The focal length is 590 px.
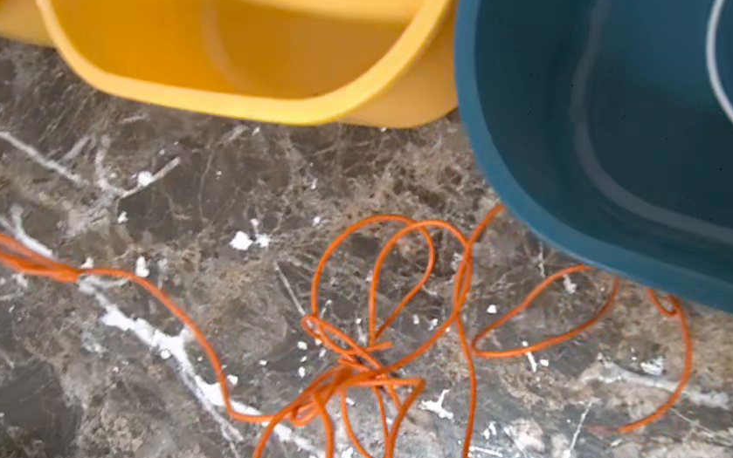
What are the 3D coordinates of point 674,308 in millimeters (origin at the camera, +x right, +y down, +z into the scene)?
(97, 23, 170)

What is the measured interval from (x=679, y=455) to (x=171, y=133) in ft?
0.81

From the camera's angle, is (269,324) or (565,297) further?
(269,324)

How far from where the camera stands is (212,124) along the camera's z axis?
28.1cm

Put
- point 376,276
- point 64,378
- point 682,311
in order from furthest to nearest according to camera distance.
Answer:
point 64,378 > point 376,276 > point 682,311

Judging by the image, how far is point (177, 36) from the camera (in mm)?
262

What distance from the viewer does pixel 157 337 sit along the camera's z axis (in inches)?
11.67

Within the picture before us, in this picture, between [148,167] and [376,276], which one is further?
[148,167]

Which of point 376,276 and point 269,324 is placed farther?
point 269,324

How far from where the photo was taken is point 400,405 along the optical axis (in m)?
0.22

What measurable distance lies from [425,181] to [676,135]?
0.09m

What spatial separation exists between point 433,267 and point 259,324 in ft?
0.29

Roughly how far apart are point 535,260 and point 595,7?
76 mm

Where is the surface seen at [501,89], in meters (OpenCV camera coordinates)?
(0.035, -0.033, 0.151)

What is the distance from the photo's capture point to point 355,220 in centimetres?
23.8

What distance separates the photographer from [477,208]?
0.21 meters

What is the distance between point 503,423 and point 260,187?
0.454 feet

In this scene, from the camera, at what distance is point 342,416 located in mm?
237

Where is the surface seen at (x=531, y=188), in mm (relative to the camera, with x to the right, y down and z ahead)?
(40, -9, 137)

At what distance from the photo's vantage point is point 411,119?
201 millimetres

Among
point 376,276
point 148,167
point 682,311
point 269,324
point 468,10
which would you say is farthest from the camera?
point 148,167

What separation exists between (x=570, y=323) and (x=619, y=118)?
6.4cm

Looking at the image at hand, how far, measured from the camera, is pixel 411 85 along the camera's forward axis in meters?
0.17
